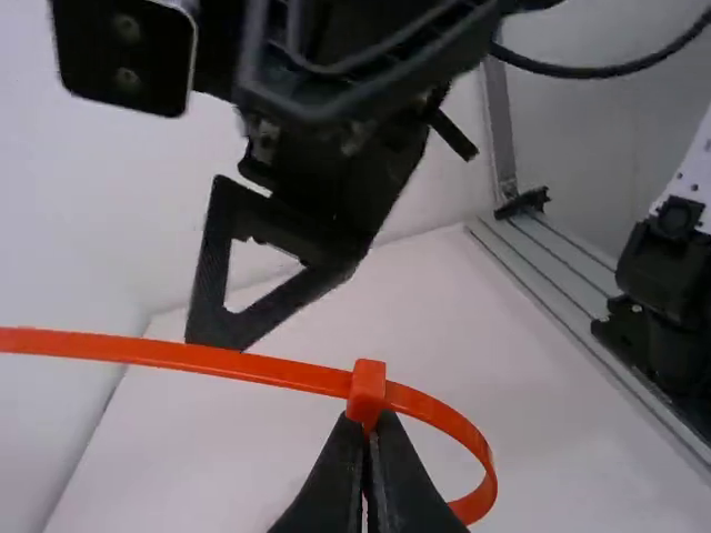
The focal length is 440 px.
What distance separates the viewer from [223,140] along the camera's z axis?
0.781 m

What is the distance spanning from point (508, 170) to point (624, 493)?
2.012ft

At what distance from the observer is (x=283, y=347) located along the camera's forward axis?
0.694 m

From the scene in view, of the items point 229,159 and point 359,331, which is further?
point 229,159

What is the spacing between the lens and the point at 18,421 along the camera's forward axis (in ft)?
1.762

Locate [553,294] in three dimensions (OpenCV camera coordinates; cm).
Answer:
(25.9, 3.3, 59.3)

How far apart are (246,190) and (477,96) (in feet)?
2.448

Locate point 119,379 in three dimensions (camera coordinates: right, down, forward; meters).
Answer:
(-0.427, 0.188, 0.747)

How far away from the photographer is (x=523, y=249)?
69.9cm

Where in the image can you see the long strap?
[168, 353]

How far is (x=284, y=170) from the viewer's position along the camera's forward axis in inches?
7.07

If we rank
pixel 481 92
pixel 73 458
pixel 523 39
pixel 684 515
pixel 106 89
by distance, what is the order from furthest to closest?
pixel 481 92 > pixel 523 39 > pixel 73 458 > pixel 684 515 > pixel 106 89

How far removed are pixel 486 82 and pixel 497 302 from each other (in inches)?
15.74

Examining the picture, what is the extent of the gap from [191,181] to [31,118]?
0.260m

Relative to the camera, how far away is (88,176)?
76.5 centimetres

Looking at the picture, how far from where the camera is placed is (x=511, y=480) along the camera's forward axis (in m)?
0.407

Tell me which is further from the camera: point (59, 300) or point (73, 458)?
point (59, 300)

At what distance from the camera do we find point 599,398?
0.459 metres
